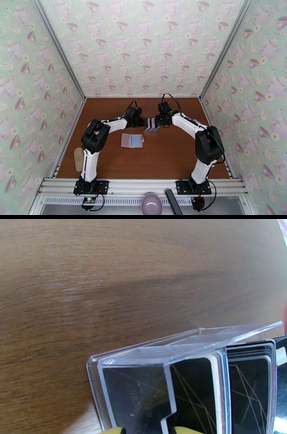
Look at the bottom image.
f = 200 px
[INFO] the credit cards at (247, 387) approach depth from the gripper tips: 10 mm
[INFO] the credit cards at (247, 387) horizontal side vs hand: Right
